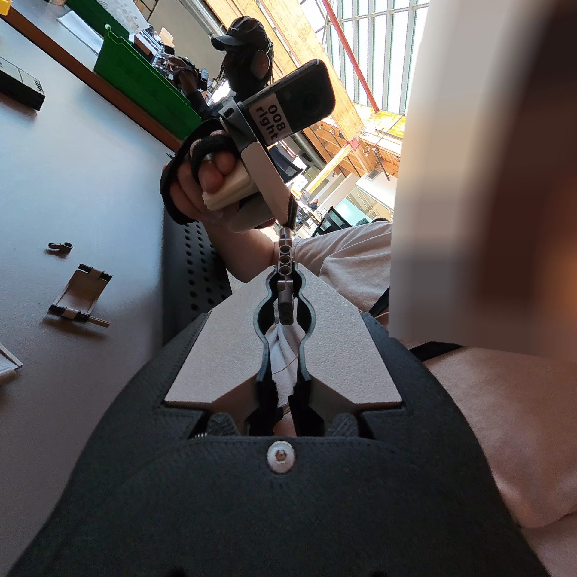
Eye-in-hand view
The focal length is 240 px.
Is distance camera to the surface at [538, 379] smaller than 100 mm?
nope

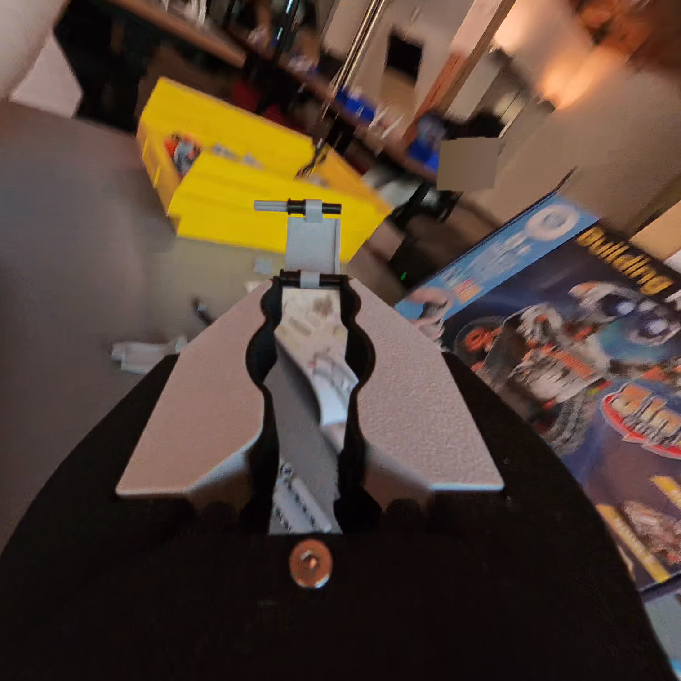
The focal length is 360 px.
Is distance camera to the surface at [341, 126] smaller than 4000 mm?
yep

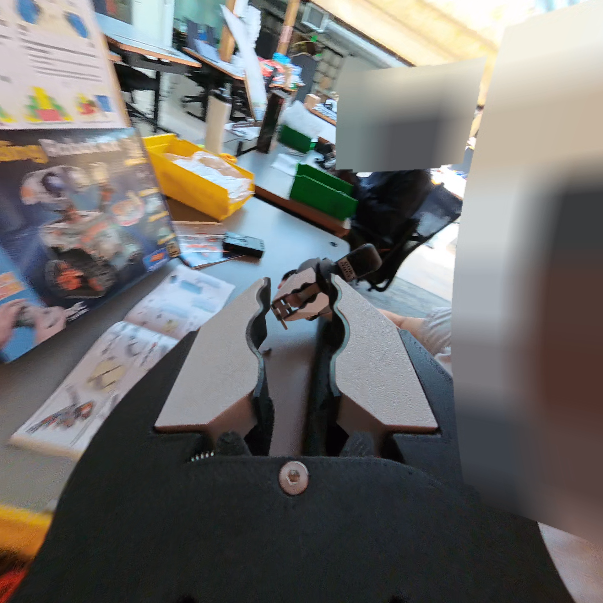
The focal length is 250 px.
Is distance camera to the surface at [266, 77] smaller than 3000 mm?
nope

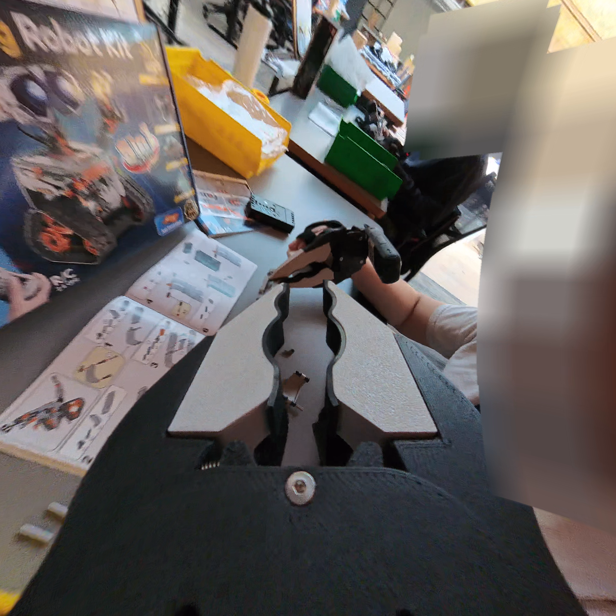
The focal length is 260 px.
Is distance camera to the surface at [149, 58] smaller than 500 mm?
yep

